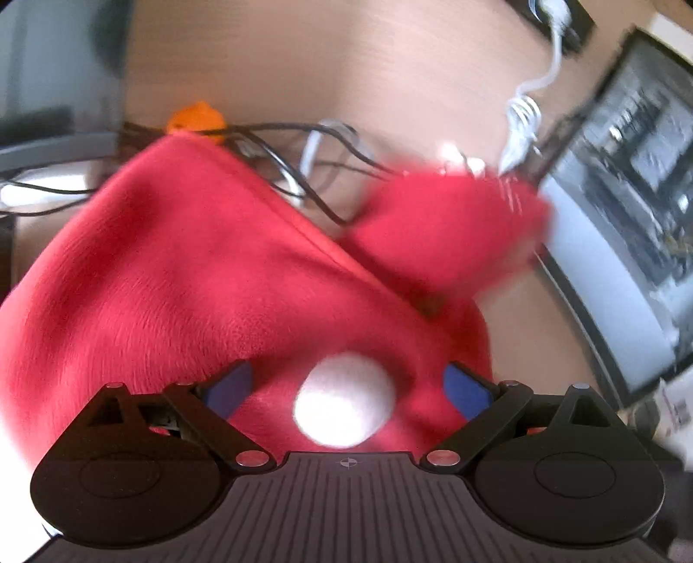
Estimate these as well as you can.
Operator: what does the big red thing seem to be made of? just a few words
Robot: soft fabric, maybe fleece
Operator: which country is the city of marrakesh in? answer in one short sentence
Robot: marrakesh is in morocco.
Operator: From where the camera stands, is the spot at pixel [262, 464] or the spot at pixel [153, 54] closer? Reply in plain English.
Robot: That's the spot at pixel [262, 464].
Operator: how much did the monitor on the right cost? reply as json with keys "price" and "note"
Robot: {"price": null, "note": "can't tell the price from a photo"}
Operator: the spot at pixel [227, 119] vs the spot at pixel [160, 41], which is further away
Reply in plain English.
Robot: It's the spot at pixel [227, 119].
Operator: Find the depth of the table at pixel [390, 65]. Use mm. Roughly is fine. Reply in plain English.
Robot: 288 millimetres, roughly.
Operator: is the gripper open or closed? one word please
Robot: open
